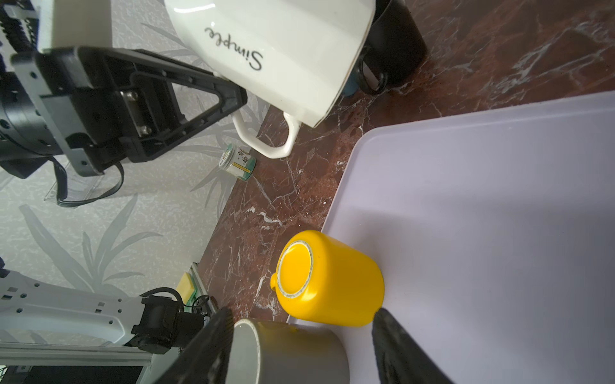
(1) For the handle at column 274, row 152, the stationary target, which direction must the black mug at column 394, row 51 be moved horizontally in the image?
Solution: left
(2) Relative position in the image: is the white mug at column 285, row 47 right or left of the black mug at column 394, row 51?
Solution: left
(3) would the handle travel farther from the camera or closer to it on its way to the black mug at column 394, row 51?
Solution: farther
